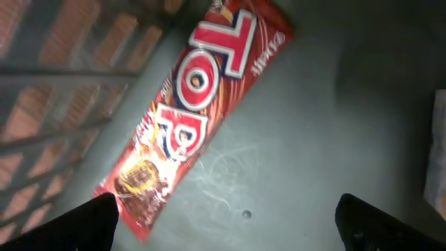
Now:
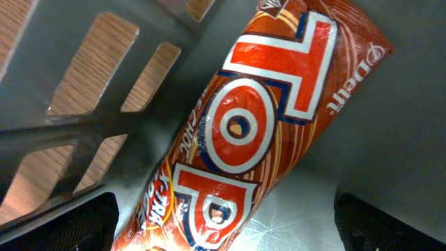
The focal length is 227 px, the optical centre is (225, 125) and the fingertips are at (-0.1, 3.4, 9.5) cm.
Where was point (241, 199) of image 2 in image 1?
[198, 127]
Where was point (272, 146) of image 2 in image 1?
[217, 93]
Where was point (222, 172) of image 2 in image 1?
[187, 109]
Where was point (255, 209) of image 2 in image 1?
[210, 135]
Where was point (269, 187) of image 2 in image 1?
[216, 120]
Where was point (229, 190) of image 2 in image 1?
[191, 121]
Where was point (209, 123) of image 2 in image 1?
[179, 78]
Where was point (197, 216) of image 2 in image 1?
[172, 138]
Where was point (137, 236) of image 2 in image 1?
[133, 153]
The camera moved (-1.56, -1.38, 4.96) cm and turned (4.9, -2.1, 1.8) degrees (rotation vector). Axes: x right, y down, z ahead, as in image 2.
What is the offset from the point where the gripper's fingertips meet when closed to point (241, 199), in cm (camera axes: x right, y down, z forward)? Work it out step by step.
Match in image 1: (198, 127)
Lens distortion: small
Corrected for the turn = (198, 127) rotated by (-4.9, 2.1, -1.8) degrees = (207, 147)
Disparity in y = 147 - 199 = -52 px
Pixels from centre = 147 - 125 = 22 px
Depth = (focal length · move down - pixels from centre · move ahead) / disparity = (227 · (-1.38) - 22 · 4.96) / (-52) = (-313.26 - 109.12) / (-52) = -422.38 / (-52) = 8.1 cm
Right of the camera = (x - centre x) · depth / focal length = (241 - 225) · 8.1 / 227 = 0.6 cm
Down from the camera = (y - centre y) · depth / focal length = (199 - 125) · 8.1 / 227 = 2.6 cm
From the fingertips = (right, down, depth) - fingertips = (0.6, 2.6, 8.1) - (-0.1, 3.4, 9.5) = (0.7, -0.8, -1.4) cm
Would closing now pinch that exact spot? maybe
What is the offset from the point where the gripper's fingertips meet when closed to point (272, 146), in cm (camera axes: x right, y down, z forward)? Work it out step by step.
Match in image 1: (217, 93)
Lens distortion: small
Corrected for the turn = (217, 93) rotated by (-4.9, 2.1, -1.8) degrees = (225, 113)
Disparity in x = 225 - 272 = -47 px
Pixels from centre = 225 - 225 = 0 px
Depth = (focal length · move right - pixels from centre · move ahead) / disparity = (227 · (-1.56) - 0 · 4.96) / (-47) = (-354.12 - 0) / (-47) = -354.12 / (-47) = 7.5 cm
Right of the camera = (x - centre x) · depth / focal length = (272 - 225) · 7.5 / 227 = 1.6 cm
Down from the camera = (y - centre y) · depth / focal length = (146 - 125) · 7.5 / 227 = 0.7 cm
From the fingertips = (right, down, depth) - fingertips = (1.6, 0.7, 7.5) - (-0.1, 3.4, 9.5) = (1.7, -2.7, -2.0) cm
Would closing now pinch that exact spot? no
